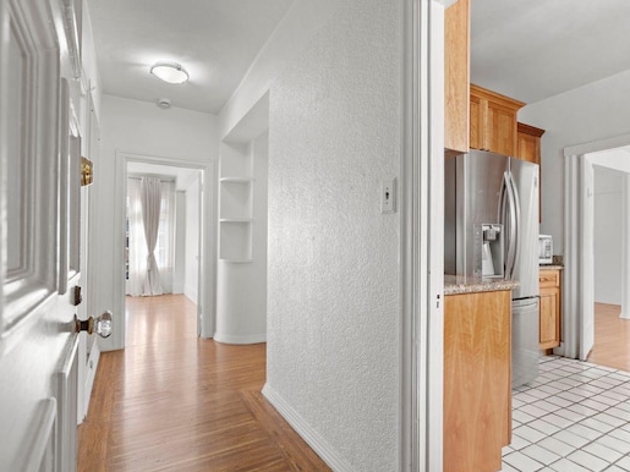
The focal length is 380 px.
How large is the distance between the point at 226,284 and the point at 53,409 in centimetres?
360

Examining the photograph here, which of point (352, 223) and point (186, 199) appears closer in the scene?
point (352, 223)

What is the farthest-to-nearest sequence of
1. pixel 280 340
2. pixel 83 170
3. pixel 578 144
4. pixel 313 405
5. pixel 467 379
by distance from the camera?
1. pixel 578 144
2. pixel 280 340
3. pixel 313 405
4. pixel 467 379
5. pixel 83 170

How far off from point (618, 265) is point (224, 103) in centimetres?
683

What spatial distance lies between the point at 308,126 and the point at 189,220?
254 inches

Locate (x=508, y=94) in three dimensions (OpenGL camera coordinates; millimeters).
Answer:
(2036, 1483, -3861)

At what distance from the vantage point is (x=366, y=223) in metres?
1.64

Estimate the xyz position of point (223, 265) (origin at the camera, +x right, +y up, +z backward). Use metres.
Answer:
(-1.00, -0.33, -4.22)

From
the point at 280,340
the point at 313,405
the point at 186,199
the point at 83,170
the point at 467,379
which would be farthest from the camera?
the point at 186,199

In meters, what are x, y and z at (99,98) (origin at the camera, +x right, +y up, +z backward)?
(-1.99, 1.27, -3.64)

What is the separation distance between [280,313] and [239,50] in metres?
2.04

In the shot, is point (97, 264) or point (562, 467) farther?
point (97, 264)

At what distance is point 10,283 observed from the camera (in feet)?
1.31

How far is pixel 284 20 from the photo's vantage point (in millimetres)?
2527

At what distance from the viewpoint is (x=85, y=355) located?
2.56 m

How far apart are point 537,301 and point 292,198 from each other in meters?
2.17

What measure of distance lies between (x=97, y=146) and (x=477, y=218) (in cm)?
346

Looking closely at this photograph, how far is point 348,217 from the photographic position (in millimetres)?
1769

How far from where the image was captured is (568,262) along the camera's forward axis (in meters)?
3.62

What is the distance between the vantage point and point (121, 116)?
3992 millimetres

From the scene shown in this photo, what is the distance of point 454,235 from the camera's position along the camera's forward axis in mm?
2738

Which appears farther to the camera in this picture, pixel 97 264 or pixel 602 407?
pixel 97 264

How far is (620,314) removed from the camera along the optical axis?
5374 millimetres
